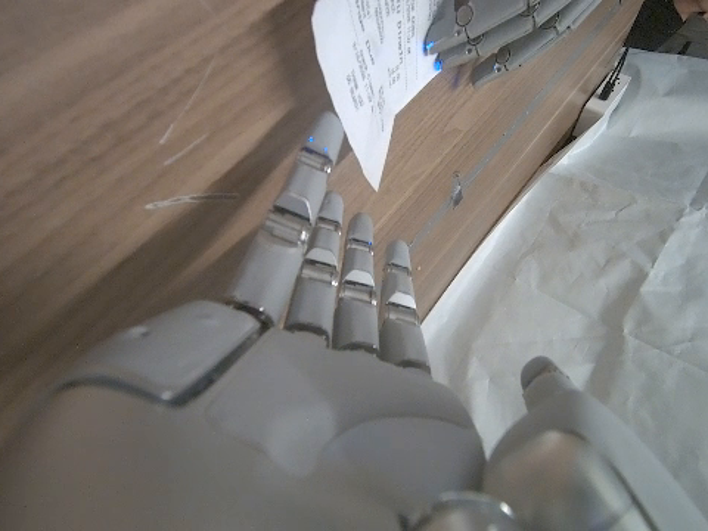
By how much does the camera's distance to point <658, 65> exceed its distance to point <176, 130> (centimetres)? Number only.
Answer:
54
Of the two, point <698, 320> and point <101, 466>, which one is farther back?
Answer:
point <698, 320>
For the log: distance between point <176, 130> and point <658, 65> (centimetres)? Number only.
Answer:
97
Need depth of point <121, 168> from the camera. (Unit: centimetres) Number only.
Answer:
12
Give me the range from the camera to point <98, 267>. (Unit: centimetres) Number only.
Answer:
13
Along the viewing direction, how far away is point <339, 24> (centimetres)? Number only.
Answer:
15
Tell me the distance between point <339, 24> and point <121, 168>. (Unit: centimetres) Number only.
Answer:
10
